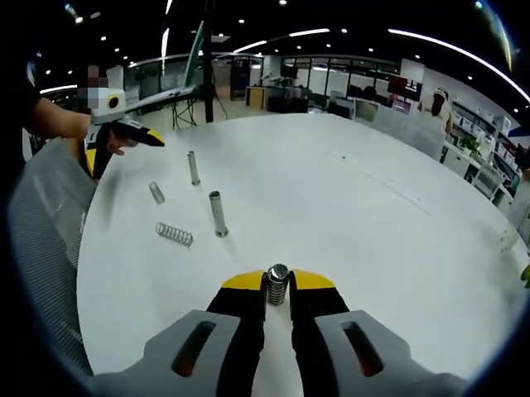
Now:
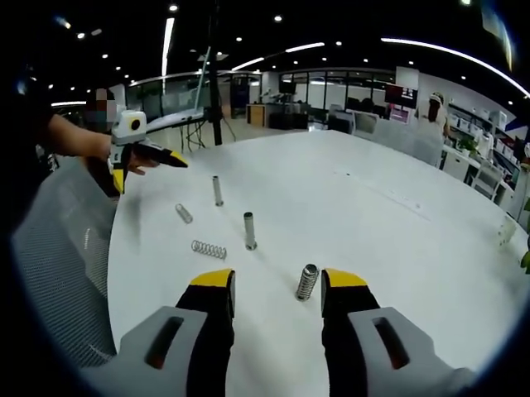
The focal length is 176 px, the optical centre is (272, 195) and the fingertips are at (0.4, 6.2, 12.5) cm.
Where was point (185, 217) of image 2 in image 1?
[158, 197]
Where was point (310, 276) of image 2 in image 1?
[276, 281]
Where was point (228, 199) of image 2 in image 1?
[206, 178]
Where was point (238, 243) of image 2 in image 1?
[208, 228]
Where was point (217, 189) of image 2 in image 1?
[193, 167]
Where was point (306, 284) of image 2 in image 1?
[274, 289]
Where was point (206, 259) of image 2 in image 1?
[171, 244]
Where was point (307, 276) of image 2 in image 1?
[273, 280]
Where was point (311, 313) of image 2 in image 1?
[282, 321]
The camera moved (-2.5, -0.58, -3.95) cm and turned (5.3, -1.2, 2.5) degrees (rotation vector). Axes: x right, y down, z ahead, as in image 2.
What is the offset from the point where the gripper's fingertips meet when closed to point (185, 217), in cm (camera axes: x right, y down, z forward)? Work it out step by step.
Same point in image 1: (158, 197)
Lens distortion: too large to triangulate
Estimated depth: about 28.4 cm
Right of the camera: about -15.3 cm
Down from the camera: about 4.0 cm
From the fingertips = (right, down, depth) - fingertips = (-15.3, 4.0, 28.4) - (0.4, 6.2, 12.5) = (-15.7, -2.2, 15.9) cm
Would closing now pinch that exact spot? no
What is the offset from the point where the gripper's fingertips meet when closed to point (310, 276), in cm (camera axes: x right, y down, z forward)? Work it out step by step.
Same point in image 1: (276, 281)
Lens distortion: too large to triangulate
Estimated depth: about 14.6 cm
Right of the camera: about 3.5 cm
Down from the camera: about 7.4 cm
From the fingertips = (right, down, depth) - fingertips = (3.5, 7.4, 14.6) - (0.4, 6.2, 12.5) = (3.1, 1.2, 2.1) cm
Would closing now pinch that exact spot? no
